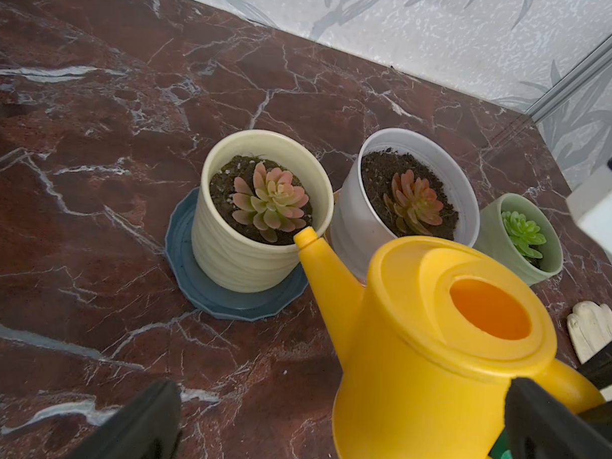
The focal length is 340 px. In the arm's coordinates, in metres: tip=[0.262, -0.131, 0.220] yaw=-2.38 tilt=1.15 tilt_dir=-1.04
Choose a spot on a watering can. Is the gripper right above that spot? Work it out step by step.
Watering can: pixel (433, 349)
Where the gripper would land: (211, 439)
Offset right in the picture ≈ 0.053 m
Offset up in the picture ≈ 0.022 m
Picture right, in the arm's axes = (cos(yaw), sin(yaw)) = (cos(-2.38), sin(-2.38)) = (-0.724, -0.690)
Picture up, in the arm's axes = (-sin(yaw), cos(yaw)) = (0.690, -0.724)
Move = offset right × picture right + offset up × picture up = 0.053 × (-0.724, -0.690) + 0.022 × (0.690, -0.724) = (-0.023, -0.052) m
New position = tip + move = (0.262, -0.131) + (-0.023, -0.052) = (0.239, -0.183) m
Length of the move = √((-0.023)² + (-0.052)²) = 0.057 m
Lined up (within 0.02 m)? 0.057 ≥ 0.02, so no
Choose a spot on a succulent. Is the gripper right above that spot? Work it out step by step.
Succulent: pixel (522, 231)
Where the gripper would land: (211, 439)
Offset right in the picture ≈ 0.302 m
Offset up in the picture ≈ 0.195 m
Picture right, in the arm's axes = (cos(yaw), sin(yaw)) = (cos(-2.38), sin(-2.38)) = (-0.724, -0.690)
Picture up, in the arm's axes = (-sin(yaw), cos(yaw)) = (0.690, -0.724)
Move = offset right × picture right + offset up × picture up = 0.302 × (-0.724, -0.690) + 0.195 × (0.690, -0.724) = (-0.084, -0.350) m
New position = tip + move = (0.262, -0.131) + (-0.084, -0.350) = (0.178, -0.481) m
Length of the move = √((-0.084)² + (-0.350)²) = 0.360 m
Lined up (within 0.02 m)? 0.360 ≥ 0.02, so no
